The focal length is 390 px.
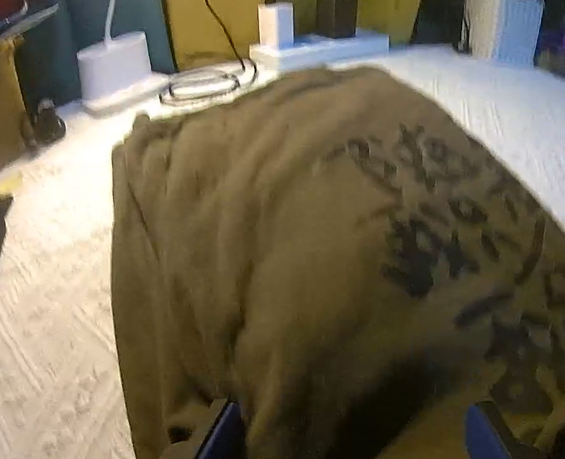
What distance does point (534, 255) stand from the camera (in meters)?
0.175

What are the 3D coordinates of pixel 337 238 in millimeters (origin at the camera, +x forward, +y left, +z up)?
(172, -24, -4)

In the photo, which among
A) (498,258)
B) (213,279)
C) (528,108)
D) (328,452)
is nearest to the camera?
(328,452)

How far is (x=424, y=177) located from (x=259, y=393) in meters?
0.163

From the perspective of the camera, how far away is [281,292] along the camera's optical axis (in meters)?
0.145

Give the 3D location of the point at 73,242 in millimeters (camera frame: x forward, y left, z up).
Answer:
(234, 138, -2)

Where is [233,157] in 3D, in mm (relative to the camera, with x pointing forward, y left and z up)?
(249, 32, 47)

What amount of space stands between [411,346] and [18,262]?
249 millimetres

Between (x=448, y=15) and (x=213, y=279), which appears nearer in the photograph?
(x=213, y=279)

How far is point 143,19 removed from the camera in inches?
17.02

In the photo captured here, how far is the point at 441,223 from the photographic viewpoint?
0.188 metres

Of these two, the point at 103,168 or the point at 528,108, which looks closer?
the point at 103,168

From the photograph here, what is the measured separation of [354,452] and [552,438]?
2.95 inches

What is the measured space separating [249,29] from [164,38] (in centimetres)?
11.2

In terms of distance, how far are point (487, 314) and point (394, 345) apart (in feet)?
0.169

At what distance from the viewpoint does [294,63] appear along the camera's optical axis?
0.453m

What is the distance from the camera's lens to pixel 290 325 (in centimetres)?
13.0

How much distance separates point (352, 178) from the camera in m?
0.218

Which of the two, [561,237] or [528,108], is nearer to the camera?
[561,237]

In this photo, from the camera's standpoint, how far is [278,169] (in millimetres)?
229

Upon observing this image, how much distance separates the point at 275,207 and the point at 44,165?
0.882ft

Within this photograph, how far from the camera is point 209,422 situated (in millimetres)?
93

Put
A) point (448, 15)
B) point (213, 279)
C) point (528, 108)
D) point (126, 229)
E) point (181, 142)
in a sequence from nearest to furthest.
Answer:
point (213, 279), point (126, 229), point (181, 142), point (528, 108), point (448, 15)
